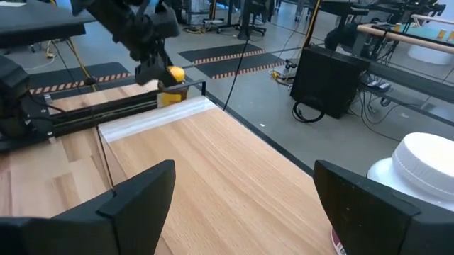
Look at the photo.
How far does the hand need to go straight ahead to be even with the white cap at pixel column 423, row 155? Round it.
0.04m or so.
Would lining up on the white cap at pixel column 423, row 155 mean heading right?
yes
